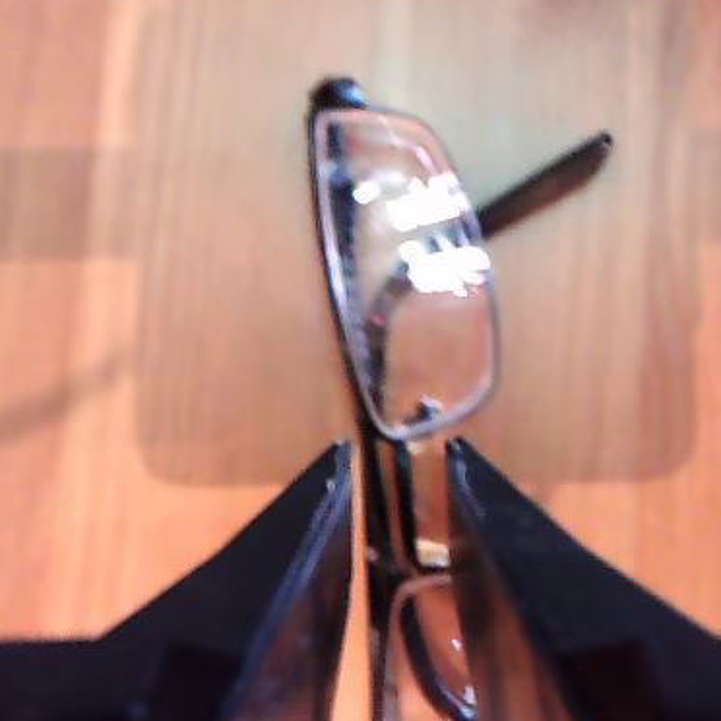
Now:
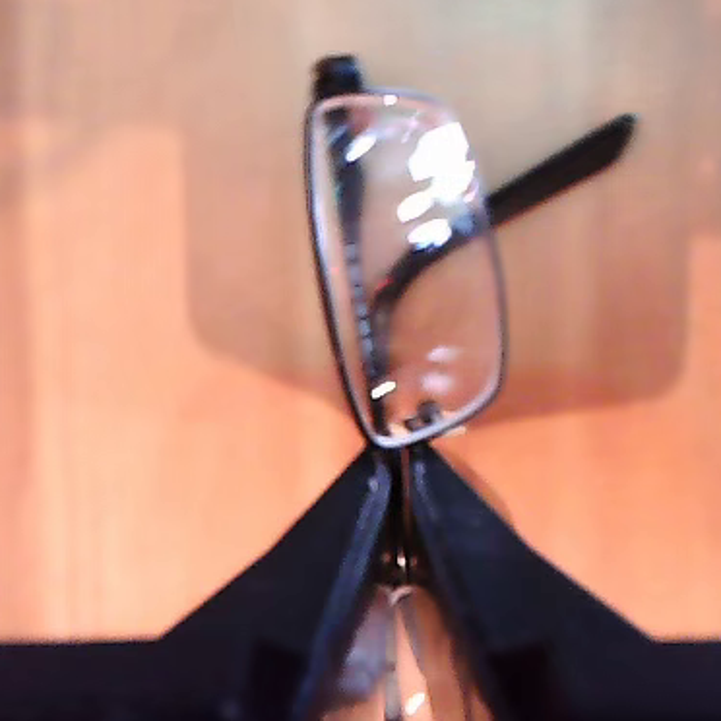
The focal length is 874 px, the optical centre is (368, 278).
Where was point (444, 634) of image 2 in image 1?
on the gripper
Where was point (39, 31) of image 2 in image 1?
[132, 36]
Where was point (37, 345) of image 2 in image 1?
[83, 338]
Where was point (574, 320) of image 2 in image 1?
[623, 356]
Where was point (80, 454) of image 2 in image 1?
[111, 454]
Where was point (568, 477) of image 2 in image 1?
[609, 511]
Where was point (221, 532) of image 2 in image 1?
hidden
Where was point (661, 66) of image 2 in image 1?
[713, 130]
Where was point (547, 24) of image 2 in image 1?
[613, 82]
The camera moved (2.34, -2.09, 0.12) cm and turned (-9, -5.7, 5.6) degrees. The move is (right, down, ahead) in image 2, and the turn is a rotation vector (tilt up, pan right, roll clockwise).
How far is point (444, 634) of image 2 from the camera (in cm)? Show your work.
Match in image 1: it moves with the camera, so can't triangulate
Depth by eye ≈ 9.7 cm
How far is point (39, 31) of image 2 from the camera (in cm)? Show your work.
Match in image 1: (132, 36)
Lens distortion: small
With the camera's turn undone = (132, 36) rotated by (9, 5.7, -5.6) degrees = (183, -91)
Disparity in x = 183 − 39 = 144 px
Pixels from centre = 183 − 368 = -185 px
Depth = (focal length × move right − pixels from centre × move ahead) ÷ disparity = (874 × 2.34 − (-185) × 0.12) ÷ 144 = (2045.16 − (-22.2)) ÷ 144 = 2067.36 ÷ 144 = 14.4 cm
